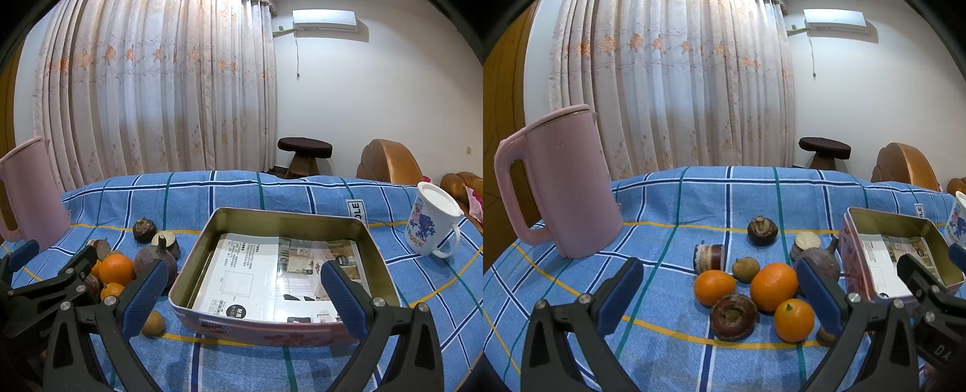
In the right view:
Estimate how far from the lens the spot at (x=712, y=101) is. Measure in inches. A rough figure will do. About 44 inches
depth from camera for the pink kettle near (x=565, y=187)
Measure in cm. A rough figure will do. About 18 centimeters
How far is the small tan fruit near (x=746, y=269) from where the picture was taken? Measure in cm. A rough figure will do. About 18 centimeters
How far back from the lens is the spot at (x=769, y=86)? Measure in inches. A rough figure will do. About 62 inches
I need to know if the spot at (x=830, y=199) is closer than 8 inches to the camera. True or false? False
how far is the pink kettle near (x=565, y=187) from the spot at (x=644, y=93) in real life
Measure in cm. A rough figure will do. About 81 centimeters
